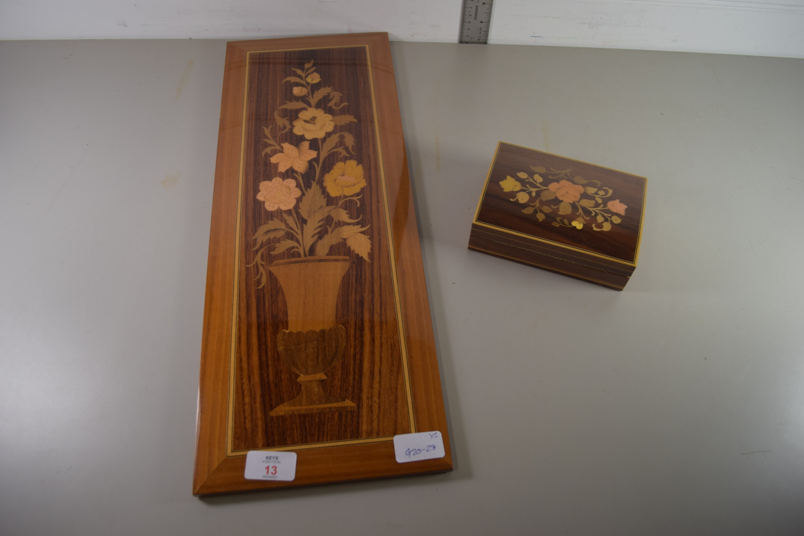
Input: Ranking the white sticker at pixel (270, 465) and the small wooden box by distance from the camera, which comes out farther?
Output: The small wooden box.
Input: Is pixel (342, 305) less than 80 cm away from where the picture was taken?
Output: Yes.
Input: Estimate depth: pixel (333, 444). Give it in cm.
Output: 44.1 cm.
